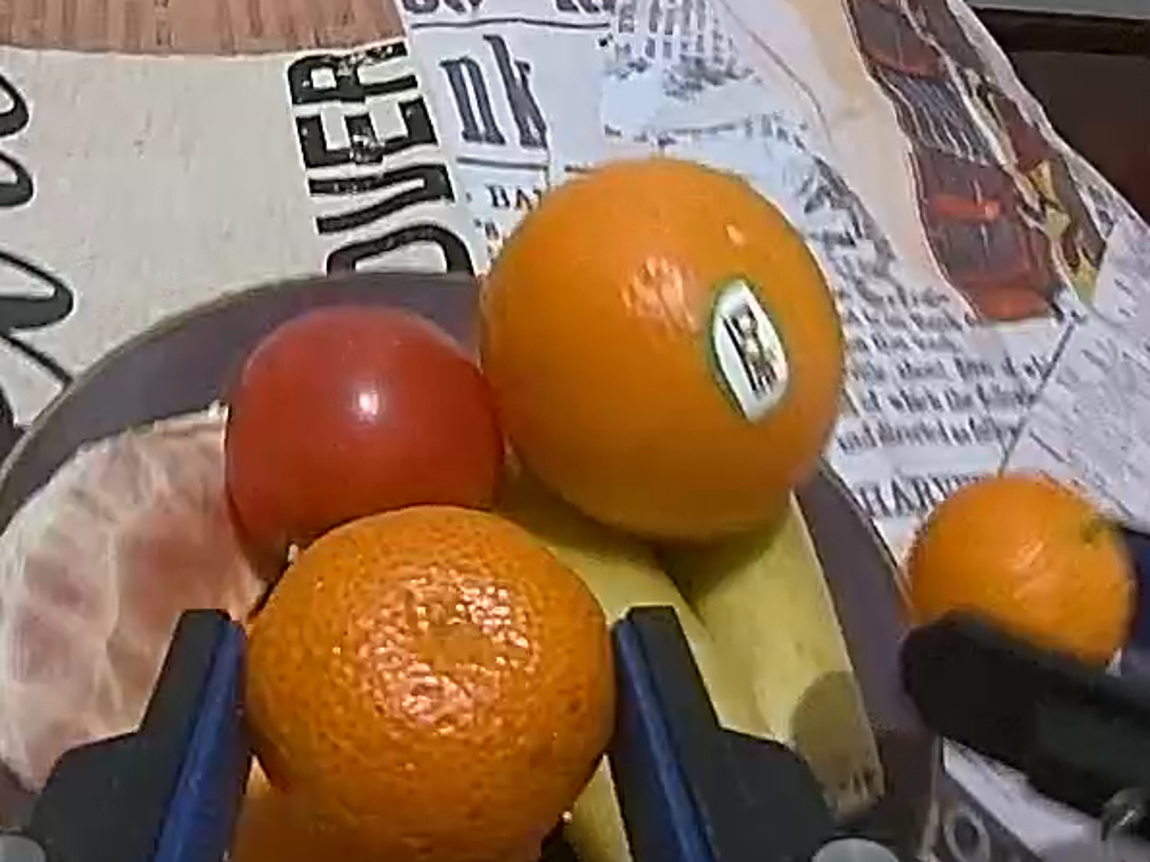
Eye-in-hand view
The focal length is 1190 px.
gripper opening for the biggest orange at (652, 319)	58 mm.
